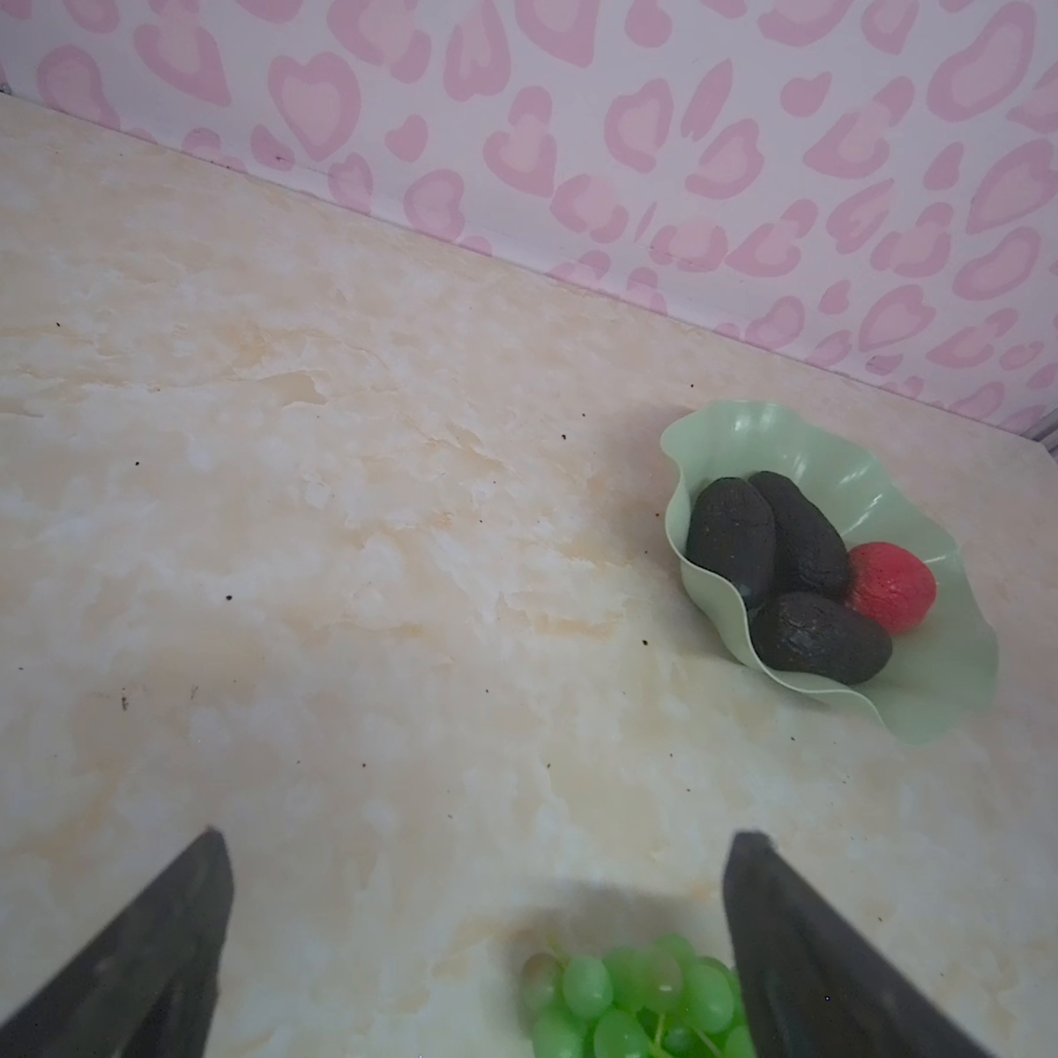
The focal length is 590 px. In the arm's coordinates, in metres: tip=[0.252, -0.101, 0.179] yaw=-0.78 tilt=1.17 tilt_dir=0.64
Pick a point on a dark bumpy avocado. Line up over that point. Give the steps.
Dark bumpy avocado: pixel (808, 633)
Where the gripper would land: (318, 967)
Offset right in the picture ≈ 0.245 m
Offset up in the picture ≈ 0.146 m
Picture right, in the arm's axes = (cos(yaw), sin(yaw)) = (cos(-0.78), sin(-0.78)) = (0.711, -0.703)
Picture up, in the arm's axes = (-sin(yaw), cos(yaw)) = (0.703, 0.711)
Move = offset right * picture right + offset up * picture up = 0.245 * (0.711, -0.703) + 0.146 * (0.703, 0.711) = (0.277, -0.068) m
New position = tip + move = (0.252, -0.101) + (0.277, -0.068) = (0.529, -0.169) m
Length of the move = sqrt(0.277^2 + (-0.068)^2) = 0.285 m
Lined up already (within 0.02 m)? 0.285 >= 0.02, so no
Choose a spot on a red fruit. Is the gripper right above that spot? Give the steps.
Red fruit: pixel (891, 592)
Where the gripper would land: (318, 967)
Offset right in the picture ≈ 0.311 m
Offset up in the picture ≈ 0.177 m
Picture right, in the arm's axes = (cos(yaw), sin(yaw)) = (cos(-0.78), sin(-0.78)) = (0.711, -0.703)
Picture up, in the arm's axes = (-sin(yaw), cos(yaw)) = (0.703, 0.711)
Move = offset right * picture right + offset up * picture up = 0.311 * (0.711, -0.703) + 0.177 * (0.703, 0.711) = (0.346, -0.093) m
New position = tip + move = (0.252, -0.101) + (0.346, -0.093) = (0.598, -0.194) m
Length of the move = sqrt(0.346^2 + (-0.093)^2) = 0.358 m
Lined up (within 0.02 m)? 0.358 >= 0.02, so no
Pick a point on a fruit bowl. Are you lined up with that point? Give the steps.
Fruit bowl: pixel (733, 438)
Where the gripper would land: (318, 967)
Offset right in the picture ≈ 0.236 m
Offset up in the picture ≈ 0.287 m
Picture right, in the arm's axes = (cos(yaw), sin(yaw)) = (cos(-0.78), sin(-0.78)) = (0.711, -0.703)
Picture up, in the arm's axes = (-sin(yaw), cos(yaw)) = (0.703, 0.711)
Move = offset right * picture right + offset up * picture up = 0.236 * (0.711, -0.703) + 0.287 * (0.703, 0.711) = (0.370, 0.038) m
New position = tip + move = (0.252, -0.101) + (0.370, 0.038) = (0.622, -0.063) m
Length of the move = sqrt(0.370^2 + 0.038^2) = 0.372 m
Lined up (within 0.02 m)? 0.372 >= 0.02, so no
